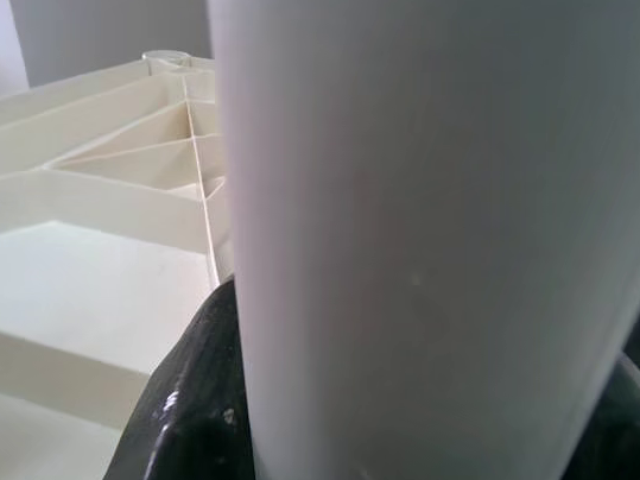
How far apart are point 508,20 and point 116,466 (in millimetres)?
63

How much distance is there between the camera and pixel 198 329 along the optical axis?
0.219ft

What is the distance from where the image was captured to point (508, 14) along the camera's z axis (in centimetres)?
4.1

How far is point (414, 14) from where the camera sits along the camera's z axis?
4.2 cm

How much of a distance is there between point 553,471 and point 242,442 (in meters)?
0.039

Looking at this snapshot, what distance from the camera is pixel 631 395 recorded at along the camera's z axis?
0.062 metres

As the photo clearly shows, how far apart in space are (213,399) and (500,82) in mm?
47

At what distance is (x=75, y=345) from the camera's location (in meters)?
0.177

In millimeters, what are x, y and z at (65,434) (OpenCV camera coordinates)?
(-82, 62, 156)

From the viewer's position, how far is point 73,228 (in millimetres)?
248

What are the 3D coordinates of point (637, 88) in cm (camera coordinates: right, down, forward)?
(3.2, -1.5, 4.6)

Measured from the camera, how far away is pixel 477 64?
0.043m

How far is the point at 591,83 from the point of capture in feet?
0.143

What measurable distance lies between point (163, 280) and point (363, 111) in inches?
7.62

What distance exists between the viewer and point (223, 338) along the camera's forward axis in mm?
65

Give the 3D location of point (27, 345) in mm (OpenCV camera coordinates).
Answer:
(-103, 37, 171)
